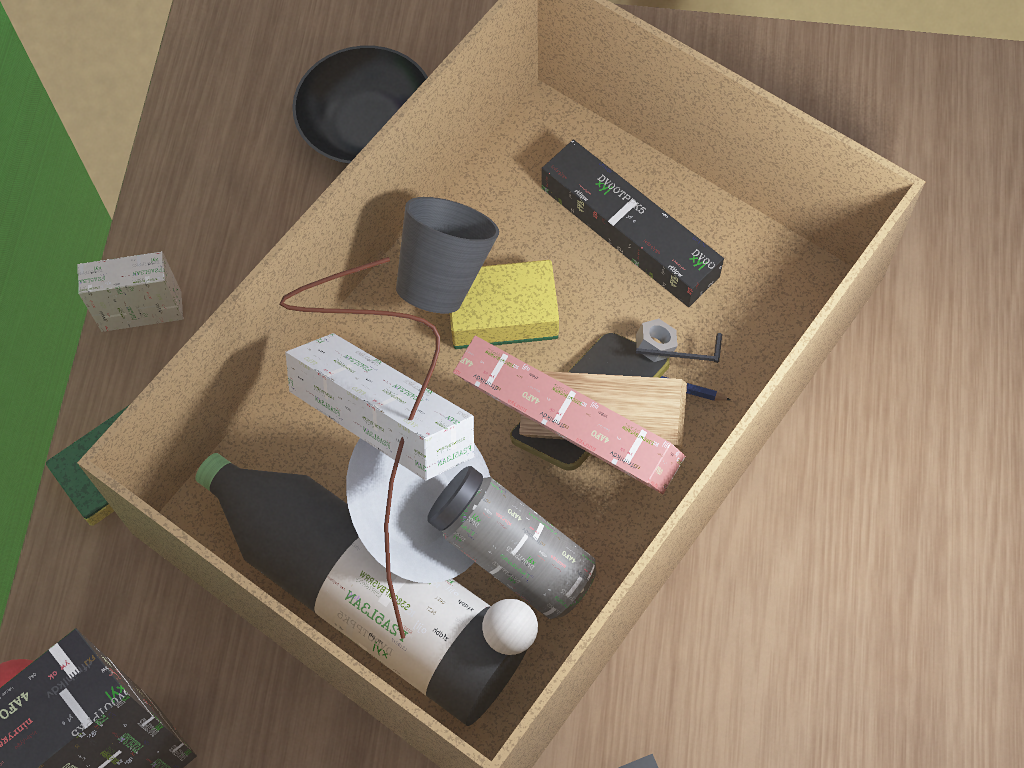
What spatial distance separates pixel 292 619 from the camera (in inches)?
43.29

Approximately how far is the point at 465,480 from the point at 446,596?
0.094 metres

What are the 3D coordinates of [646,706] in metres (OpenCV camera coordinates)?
(0.111, 0.266, 1.238)

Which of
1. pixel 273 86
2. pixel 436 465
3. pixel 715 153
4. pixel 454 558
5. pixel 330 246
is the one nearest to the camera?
pixel 436 465

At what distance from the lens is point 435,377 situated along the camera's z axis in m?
1.362

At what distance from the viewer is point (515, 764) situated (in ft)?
3.668

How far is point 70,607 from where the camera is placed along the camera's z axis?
4.207 ft

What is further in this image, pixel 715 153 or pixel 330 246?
pixel 715 153

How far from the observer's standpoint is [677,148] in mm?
1432

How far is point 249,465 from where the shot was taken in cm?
133.0

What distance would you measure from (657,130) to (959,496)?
0.440 meters

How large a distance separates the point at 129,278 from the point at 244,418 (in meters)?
0.160

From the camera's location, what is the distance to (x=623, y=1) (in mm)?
2529

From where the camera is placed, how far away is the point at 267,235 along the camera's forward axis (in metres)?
1.430

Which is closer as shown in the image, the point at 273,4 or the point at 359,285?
the point at 359,285

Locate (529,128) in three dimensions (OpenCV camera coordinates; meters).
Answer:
(0.017, -0.251, 1.471)

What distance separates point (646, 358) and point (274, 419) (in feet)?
1.110
